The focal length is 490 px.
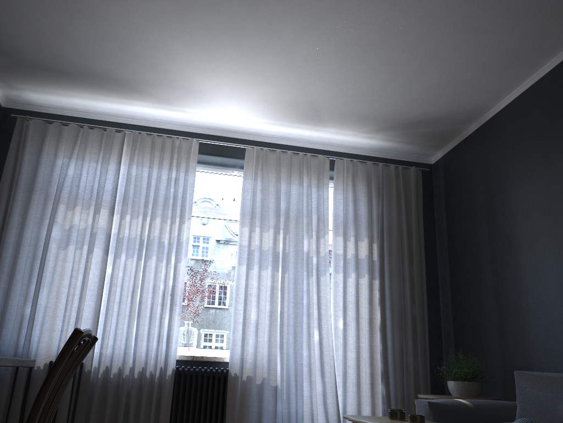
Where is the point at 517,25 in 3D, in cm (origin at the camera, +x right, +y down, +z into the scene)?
(158, -130, 327)

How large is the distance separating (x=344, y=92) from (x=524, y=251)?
190 cm

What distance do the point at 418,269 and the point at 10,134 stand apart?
3.96 m

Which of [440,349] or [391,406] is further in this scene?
[440,349]

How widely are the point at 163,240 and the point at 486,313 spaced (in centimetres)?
281

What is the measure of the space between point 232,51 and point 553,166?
97.9 inches

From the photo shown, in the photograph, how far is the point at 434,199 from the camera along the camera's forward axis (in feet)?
16.9

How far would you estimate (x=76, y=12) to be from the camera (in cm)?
333

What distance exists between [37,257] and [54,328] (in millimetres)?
607

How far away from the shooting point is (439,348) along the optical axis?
4.68 m

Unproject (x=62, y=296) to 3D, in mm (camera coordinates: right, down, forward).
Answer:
(-1789, 630, 3981)

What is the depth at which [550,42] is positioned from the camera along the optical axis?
11.2ft

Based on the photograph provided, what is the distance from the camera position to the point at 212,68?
152 inches

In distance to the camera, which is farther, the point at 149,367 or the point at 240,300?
the point at 240,300

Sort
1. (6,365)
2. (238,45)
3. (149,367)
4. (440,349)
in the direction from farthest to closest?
(440,349) → (149,367) → (238,45) → (6,365)

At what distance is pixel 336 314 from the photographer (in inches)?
172

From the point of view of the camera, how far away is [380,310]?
4444mm

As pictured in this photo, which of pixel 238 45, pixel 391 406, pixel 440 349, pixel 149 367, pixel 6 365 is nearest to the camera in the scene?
pixel 6 365

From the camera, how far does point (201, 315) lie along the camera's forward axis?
178 inches

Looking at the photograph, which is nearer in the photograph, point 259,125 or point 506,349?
point 506,349

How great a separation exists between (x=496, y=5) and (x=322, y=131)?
200 centimetres

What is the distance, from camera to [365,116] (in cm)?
448

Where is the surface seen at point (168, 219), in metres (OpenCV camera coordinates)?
(-1.00, 0.00, 4.31)
